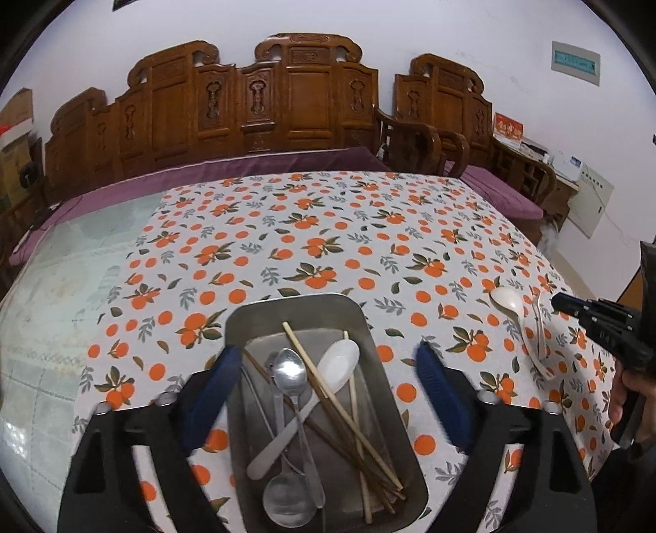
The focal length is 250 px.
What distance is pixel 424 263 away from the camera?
360 millimetres

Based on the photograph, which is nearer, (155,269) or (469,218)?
(155,269)

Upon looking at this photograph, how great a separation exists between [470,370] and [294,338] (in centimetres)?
19.5

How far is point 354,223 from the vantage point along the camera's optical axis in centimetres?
42.4

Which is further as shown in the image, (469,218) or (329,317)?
(469,218)

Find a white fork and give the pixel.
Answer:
(542,340)

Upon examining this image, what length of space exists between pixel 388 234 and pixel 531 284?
286mm

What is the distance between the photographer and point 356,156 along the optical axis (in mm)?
1025

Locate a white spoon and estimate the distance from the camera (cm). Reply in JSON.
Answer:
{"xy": [340, 361], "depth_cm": 22.2}

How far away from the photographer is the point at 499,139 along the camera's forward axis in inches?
46.33

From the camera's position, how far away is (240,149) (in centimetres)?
103.7

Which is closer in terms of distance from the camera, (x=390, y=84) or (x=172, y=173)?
(x=172, y=173)

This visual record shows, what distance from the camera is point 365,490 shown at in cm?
15.0

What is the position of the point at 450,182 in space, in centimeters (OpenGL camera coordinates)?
(36.4, 28.5, -64.4)

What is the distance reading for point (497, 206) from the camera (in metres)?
0.815

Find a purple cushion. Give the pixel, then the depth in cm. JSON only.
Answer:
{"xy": [267, 163], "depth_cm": 94.5}

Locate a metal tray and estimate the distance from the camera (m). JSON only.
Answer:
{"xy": [254, 315], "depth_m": 0.229}

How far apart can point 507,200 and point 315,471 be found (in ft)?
3.754

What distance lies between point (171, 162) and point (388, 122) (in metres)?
1.042

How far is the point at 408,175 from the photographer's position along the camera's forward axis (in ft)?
2.082

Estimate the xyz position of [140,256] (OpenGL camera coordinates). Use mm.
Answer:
(-316, 39, -338)
